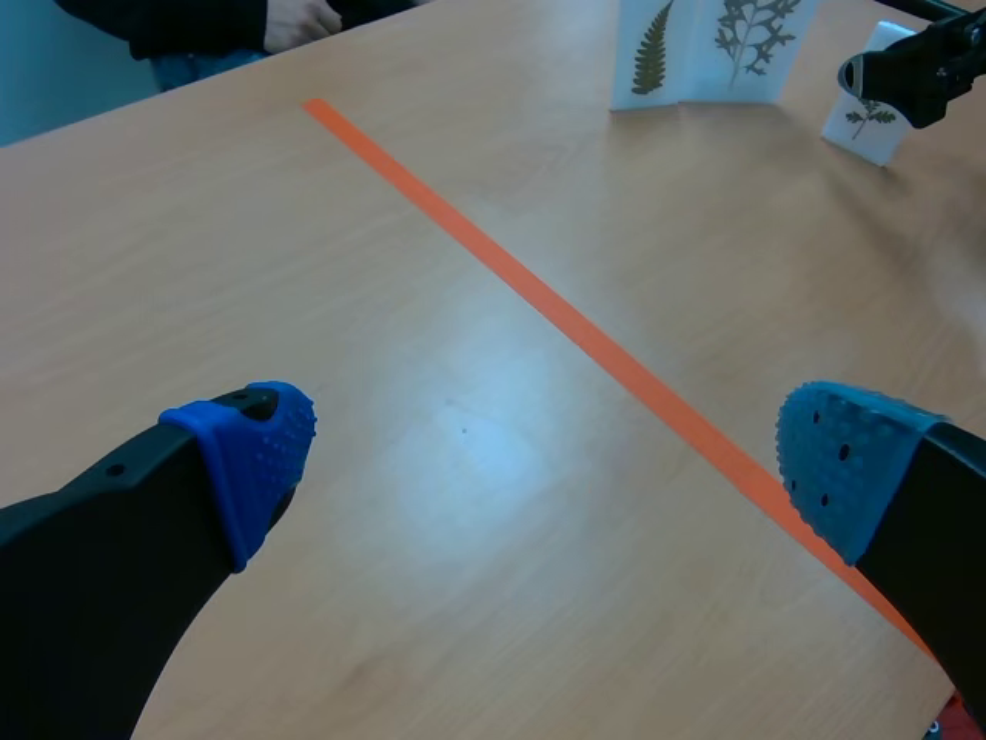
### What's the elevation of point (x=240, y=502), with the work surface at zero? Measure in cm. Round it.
Its height is 21 centimetres.

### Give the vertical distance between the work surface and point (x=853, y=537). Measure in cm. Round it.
It's 21 centimetres up.

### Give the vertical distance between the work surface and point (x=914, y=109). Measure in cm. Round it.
Its height is 7 centimetres.

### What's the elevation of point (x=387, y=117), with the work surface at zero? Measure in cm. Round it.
Its height is 0 centimetres.

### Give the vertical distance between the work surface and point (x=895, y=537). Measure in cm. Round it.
It's 21 centimetres up.

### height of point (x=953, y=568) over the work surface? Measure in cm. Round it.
Its height is 22 centimetres.

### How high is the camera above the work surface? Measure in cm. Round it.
The camera is at 30 centimetres.

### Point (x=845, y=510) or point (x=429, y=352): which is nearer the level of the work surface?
Point (x=429, y=352) is lower.

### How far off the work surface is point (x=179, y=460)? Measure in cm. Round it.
Its height is 22 centimetres.

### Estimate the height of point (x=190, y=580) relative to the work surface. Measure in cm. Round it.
Its height is 21 centimetres.

